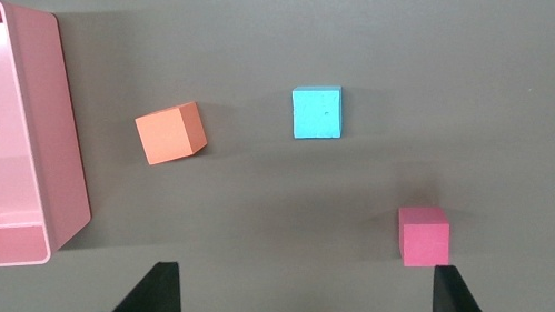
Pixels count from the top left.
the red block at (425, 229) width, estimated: 64 millimeters.
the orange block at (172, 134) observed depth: 538 millimeters.
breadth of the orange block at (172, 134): 76 millimeters.
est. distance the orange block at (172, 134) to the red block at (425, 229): 342 millimeters.
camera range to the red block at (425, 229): 552 millimeters.
